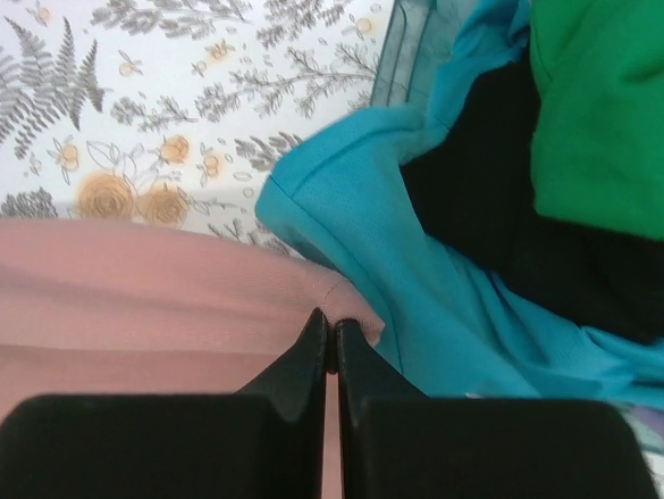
From the lens, point x=206, y=279 is about 19 cm away.
In the depth comparison of point x=454, y=76 and point x=538, y=108, the closer one is point x=538, y=108.
Point x=353, y=236 and point x=40, y=235 are 16 cm apart.
Along the depth axis, point x=100, y=31 lies beyond point x=40, y=235 by 8 cm.
Of the two, point x=17, y=19 and point x=353, y=236, the farther is point x=17, y=19.
